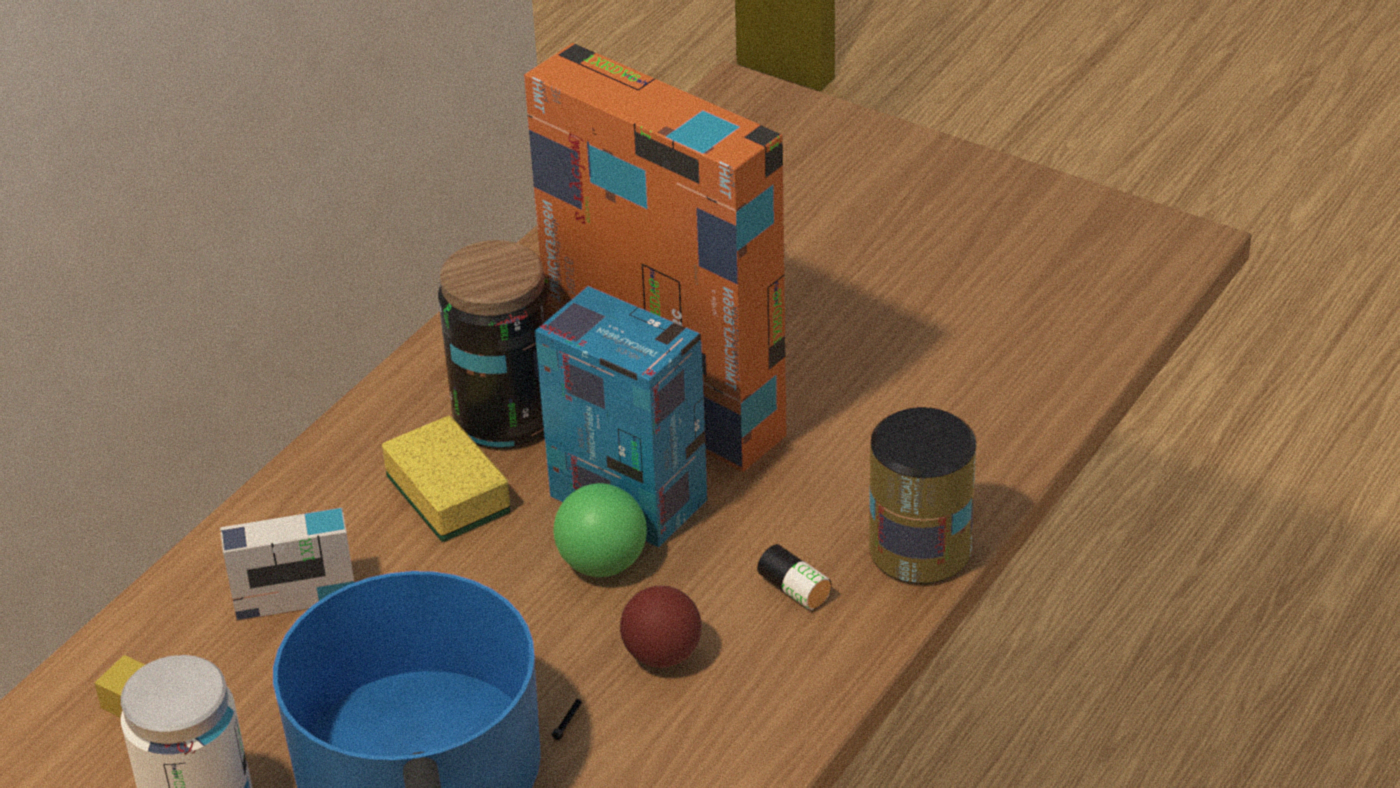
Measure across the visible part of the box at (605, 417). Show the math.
Real span ≈ 11.7 cm
Opposite edges: (543, 420), (703, 413)
Apparent span = sqrt((703 - 543)^2 + (420 - 413)^2) = 160 px
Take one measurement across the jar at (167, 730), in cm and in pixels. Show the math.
Real span ≈ 7.0 cm
Opposite edges: (125, 739), (237, 716)
Apparent span = sqrt((237 - 125)^2 + (739 - 716)^2) = 114 px
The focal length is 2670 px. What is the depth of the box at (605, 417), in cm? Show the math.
Distance = focal length * real span / apparent span = 2670 * 11.7 / 160 = 195.2 cm
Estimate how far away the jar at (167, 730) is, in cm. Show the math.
Distance = focal length * real span / apparent span = 2670 * 7.0 / 114 = 163.9 cm
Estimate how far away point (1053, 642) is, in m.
3.164
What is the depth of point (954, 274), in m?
2.185
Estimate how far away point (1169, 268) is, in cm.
218.3
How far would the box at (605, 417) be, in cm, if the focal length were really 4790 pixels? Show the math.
Distance = focal length * real span / apparent span = 4790 * 11.7 / 160 = 350.3 cm
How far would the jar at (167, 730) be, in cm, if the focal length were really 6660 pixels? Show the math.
Distance = focal length * real span / apparent span = 6660 * 7.0 / 114 = 408.9 cm
